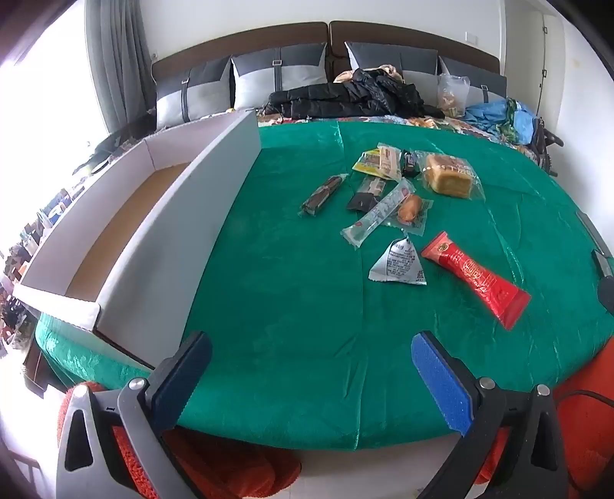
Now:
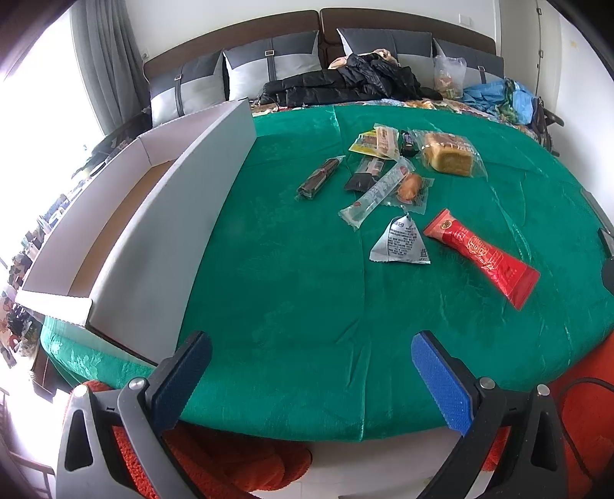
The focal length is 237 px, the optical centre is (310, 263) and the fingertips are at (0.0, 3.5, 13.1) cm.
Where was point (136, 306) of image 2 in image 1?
[142, 313]
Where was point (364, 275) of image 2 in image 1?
[363, 293]
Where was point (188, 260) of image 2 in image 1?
[191, 270]
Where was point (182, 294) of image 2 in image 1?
[184, 302]
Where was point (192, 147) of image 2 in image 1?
[200, 157]
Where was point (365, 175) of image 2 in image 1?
[367, 194]
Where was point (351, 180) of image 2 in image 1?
[353, 199]
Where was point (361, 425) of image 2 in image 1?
[356, 435]
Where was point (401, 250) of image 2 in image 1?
[399, 270]
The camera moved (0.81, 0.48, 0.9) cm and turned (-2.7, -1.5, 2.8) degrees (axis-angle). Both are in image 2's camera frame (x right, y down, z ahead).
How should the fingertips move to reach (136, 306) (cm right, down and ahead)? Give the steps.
In image 1: (142, 313)
Lens distortion: too large to triangulate
Depth by eye ≈ 14.8 cm
Right of the camera ≈ -13.7 cm
Down from the camera ≈ 3.4 cm
Offset = (right, down, depth) - fingertips = (-13.7, 3.4, 14.8) - (0.0, 3.5, 13.1) = (-13.7, -0.1, 1.7) cm
Between the fingers? no
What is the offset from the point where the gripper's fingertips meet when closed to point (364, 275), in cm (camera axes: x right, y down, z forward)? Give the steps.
In image 1: (363, 293)
Lens distortion: small
With the camera's turn undone = (363, 293) rotated by (2.7, 1.5, -2.8) degrees = (370, 279)
Parallax in x = 370 - 364 = 6 px, too small to triangulate
Depth by eye ≈ 21.7 cm
Right of the camera ≈ 5.1 cm
Down from the camera ≈ 1.1 cm
Offset = (right, down, depth) - fingertips = (5.1, 1.1, 21.7) - (0.0, 3.5, 13.1) = (5.1, -2.4, 8.6) cm
Between the fingers? no
